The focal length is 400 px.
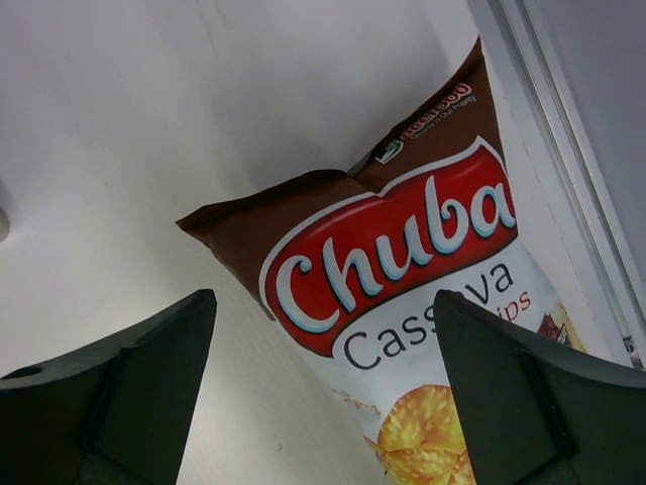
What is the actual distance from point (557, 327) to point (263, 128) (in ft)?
0.66

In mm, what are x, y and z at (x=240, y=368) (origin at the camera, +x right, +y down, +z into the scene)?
(-55, 78, 253)

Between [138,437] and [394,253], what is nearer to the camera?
[138,437]

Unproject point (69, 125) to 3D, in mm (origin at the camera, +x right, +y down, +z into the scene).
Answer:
(-146, -69, 222)

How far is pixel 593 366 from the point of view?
7.4cm

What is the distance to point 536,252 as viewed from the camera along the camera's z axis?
27.1cm

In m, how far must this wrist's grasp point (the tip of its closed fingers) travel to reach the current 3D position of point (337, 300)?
0.03

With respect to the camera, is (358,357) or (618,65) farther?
(618,65)

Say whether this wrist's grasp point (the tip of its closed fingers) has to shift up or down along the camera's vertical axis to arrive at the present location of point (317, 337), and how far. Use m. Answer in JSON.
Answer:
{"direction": "down", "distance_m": 0.023}

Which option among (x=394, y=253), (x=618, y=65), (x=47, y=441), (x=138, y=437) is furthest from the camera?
(x=618, y=65)

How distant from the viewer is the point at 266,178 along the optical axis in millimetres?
240

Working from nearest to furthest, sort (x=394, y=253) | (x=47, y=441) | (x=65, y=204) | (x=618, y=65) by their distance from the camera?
(x=47, y=441) < (x=394, y=253) < (x=65, y=204) < (x=618, y=65)

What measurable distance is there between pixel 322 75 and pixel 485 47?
106 millimetres

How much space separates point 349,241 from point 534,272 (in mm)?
92

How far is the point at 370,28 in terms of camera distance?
23.7 centimetres

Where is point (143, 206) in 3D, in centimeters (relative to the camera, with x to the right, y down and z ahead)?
(-10.8, -2.4, 23.3)

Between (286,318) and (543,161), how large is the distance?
206mm

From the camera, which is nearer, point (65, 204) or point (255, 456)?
point (65, 204)

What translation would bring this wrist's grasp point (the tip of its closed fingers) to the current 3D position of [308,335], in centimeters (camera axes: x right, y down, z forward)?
(-0.7, 2.2, 3.6)

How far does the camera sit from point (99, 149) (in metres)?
0.23

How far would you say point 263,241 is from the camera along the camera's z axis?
182mm

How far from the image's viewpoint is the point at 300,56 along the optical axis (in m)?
0.23

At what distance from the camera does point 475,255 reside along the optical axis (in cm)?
17.7

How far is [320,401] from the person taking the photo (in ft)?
0.86

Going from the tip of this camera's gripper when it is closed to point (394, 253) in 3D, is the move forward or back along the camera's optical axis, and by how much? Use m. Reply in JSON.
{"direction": "forward", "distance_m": 0.025}

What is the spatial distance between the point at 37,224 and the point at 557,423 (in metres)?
0.26

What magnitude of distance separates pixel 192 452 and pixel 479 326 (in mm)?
229
